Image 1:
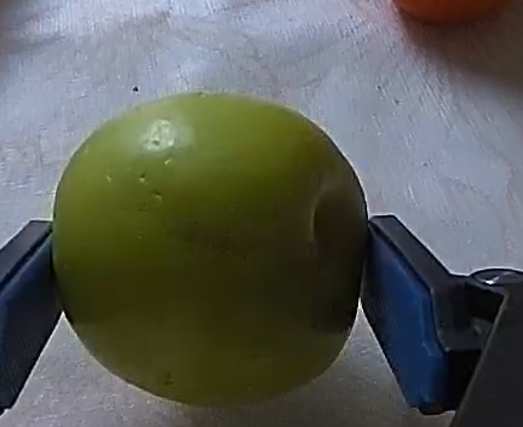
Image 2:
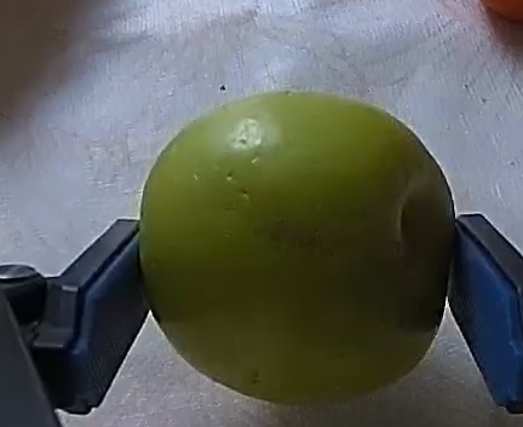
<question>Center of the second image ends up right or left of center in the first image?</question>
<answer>Left</answer>
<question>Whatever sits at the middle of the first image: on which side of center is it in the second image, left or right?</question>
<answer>Right</answer>
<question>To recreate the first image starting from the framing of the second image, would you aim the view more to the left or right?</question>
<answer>Right</answer>
